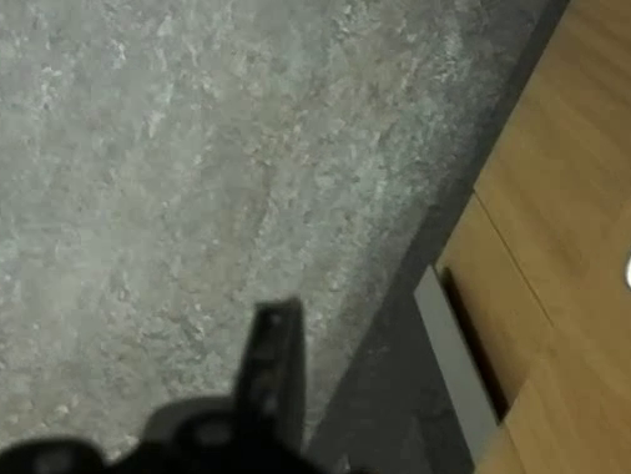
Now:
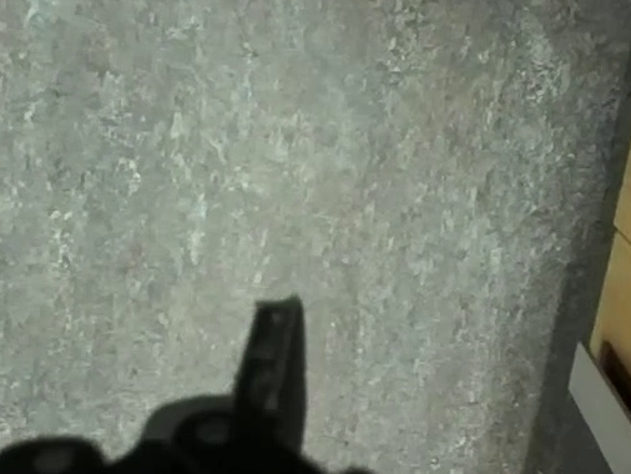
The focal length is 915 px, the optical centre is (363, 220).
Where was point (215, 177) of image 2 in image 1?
[184, 74]
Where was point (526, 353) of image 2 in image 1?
[384, 263]
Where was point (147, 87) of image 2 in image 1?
out of view
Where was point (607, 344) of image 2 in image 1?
[448, 270]
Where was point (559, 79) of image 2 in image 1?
[461, 69]
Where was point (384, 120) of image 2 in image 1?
[327, 64]
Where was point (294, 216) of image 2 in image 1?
[238, 119]
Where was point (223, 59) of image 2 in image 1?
out of view
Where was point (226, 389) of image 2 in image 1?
[148, 238]
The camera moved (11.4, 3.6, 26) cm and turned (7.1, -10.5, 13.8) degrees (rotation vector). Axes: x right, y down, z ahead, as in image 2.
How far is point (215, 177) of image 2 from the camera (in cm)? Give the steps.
Same point in image 1: (184, 74)
Lens distortion: small
Without the rotation = (184, 74) rotated by (-7.1, 10.5, -13.8) degrees = (338, 215)
Shift in x = 338 - 215 = 123 px
Pixels from centre = 338 - 363 = -25 px
Depth = (focal length · move right - pixels from centre · move ahead) / shift = (915 · 11.4 - (-25) · 26) / 123 = (10431 - (-650)) / 123 = 11081 / 123 = 90.1 cm
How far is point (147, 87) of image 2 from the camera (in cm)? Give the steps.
Same point in image 1: out of view, so can't triangulate
Depth ≈ 87.5 cm
